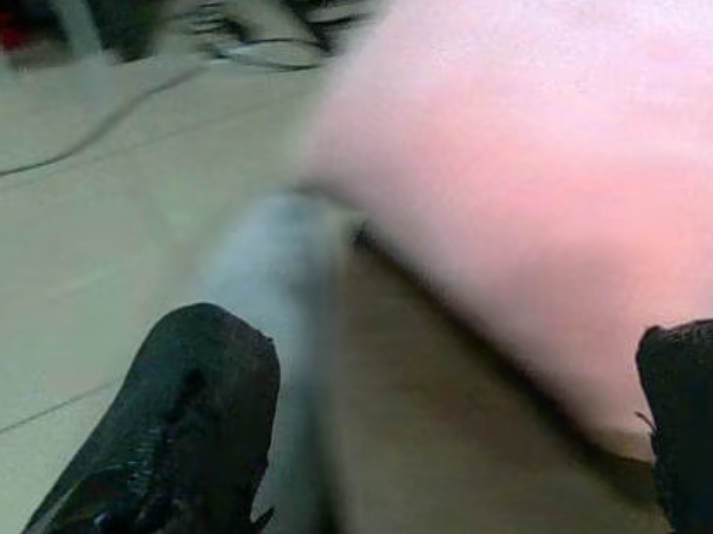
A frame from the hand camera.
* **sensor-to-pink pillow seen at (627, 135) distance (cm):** 33.4
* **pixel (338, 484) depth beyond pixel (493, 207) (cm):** 6.6
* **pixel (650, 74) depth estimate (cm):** 34.3
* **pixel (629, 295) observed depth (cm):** 30.9
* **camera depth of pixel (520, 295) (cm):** 34.8
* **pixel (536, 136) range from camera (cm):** 36.0
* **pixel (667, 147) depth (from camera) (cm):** 32.2
